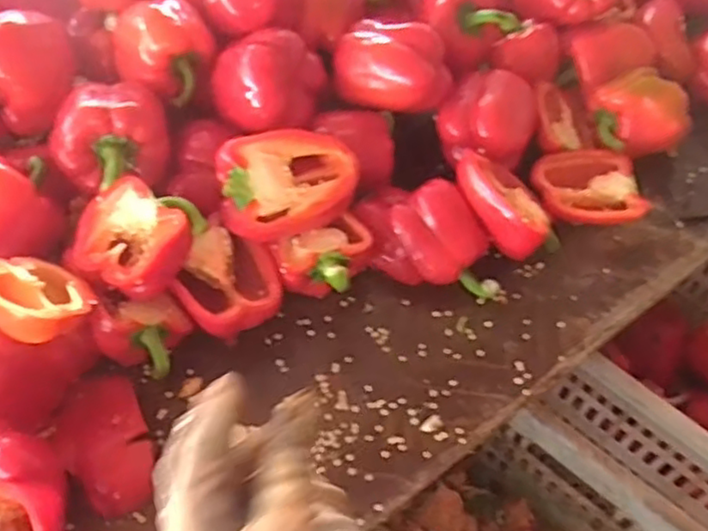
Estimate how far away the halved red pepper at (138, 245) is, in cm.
51.5
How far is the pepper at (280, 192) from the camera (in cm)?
54.7
